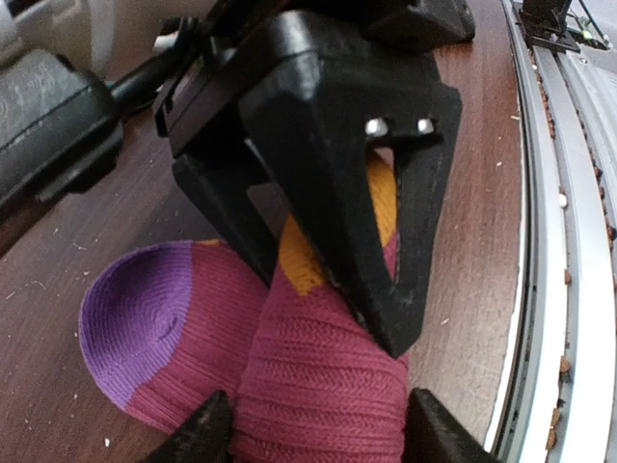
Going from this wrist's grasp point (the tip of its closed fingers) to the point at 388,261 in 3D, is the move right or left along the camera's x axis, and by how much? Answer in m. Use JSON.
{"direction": "right", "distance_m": 0.018}

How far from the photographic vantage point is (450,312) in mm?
119

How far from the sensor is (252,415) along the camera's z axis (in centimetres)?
7.2

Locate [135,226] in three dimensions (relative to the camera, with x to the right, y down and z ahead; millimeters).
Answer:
(-109, -9, 174)

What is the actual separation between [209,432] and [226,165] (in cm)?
7.7

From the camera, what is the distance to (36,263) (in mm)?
172

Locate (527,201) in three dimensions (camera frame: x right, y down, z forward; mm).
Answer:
(111, -21, 145)

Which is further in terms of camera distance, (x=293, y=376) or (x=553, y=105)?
(x=553, y=105)

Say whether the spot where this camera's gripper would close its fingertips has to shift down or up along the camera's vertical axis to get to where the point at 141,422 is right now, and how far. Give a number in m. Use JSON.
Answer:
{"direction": "down", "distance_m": 0.024}

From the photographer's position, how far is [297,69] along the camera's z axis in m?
0.048

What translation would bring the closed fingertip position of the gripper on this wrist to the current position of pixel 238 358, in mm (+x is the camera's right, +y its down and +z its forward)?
(-30, -9, 18)

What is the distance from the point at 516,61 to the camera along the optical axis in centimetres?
23.8

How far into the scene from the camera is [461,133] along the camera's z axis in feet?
0.591

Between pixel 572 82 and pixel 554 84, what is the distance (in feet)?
0.090

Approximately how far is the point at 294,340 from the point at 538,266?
0.386 feet

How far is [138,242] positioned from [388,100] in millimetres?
159

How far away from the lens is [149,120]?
9.97 inches

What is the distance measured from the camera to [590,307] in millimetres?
105

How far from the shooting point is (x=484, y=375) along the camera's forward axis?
102 millimetres

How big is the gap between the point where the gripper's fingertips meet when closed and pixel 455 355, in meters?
0.054

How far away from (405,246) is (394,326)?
2.2 centimetres

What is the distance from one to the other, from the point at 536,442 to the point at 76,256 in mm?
256

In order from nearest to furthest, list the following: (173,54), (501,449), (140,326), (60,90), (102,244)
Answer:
(60,90) < (173,54) < (501,449) < (140,326) < (102,244)

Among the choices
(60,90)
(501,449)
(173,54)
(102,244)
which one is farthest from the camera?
(102,244)

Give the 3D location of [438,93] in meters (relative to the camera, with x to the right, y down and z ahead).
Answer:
(0.032, -0.038, 0.075)

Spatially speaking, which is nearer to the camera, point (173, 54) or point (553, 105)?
point (173, 54)

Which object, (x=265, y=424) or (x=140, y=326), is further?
(x=140, y=326)
